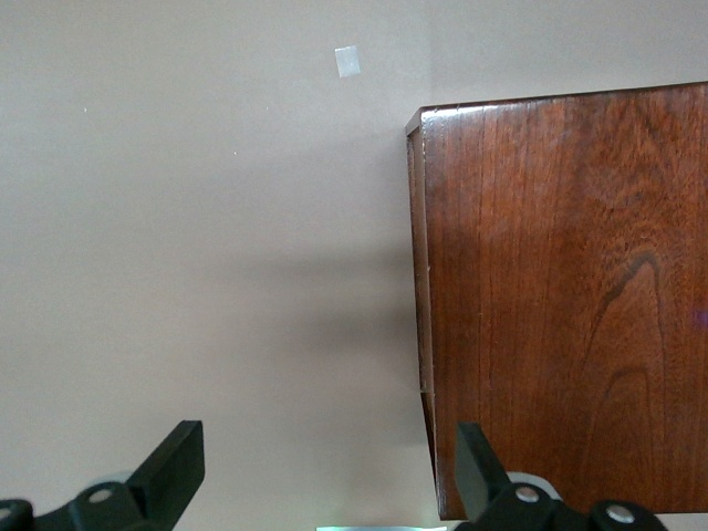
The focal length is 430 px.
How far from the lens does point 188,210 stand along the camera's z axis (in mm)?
525

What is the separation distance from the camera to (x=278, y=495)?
24.69 inches

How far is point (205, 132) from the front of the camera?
50.1cm

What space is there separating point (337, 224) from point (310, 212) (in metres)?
0.04

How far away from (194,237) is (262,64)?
0.22 m

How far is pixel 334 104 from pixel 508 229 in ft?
0.91

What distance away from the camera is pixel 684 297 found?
1.025 feet

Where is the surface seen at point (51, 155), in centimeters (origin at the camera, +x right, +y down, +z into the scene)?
(-37.2, -14.0, 51.6)

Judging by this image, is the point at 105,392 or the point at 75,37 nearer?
the point at 75,37

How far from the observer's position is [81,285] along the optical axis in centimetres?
55.8

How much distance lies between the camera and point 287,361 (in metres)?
0.57

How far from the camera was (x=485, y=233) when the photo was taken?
0.31 m

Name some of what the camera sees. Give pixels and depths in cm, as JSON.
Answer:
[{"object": "box", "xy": [564, 299], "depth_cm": 31.7}]

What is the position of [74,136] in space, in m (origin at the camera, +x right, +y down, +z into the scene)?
(-0.339, -0.160, 0.509)

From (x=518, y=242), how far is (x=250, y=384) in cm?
41.7

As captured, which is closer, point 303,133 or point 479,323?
point 479,323

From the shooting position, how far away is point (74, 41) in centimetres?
48.2

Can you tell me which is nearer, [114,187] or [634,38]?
[634,38]
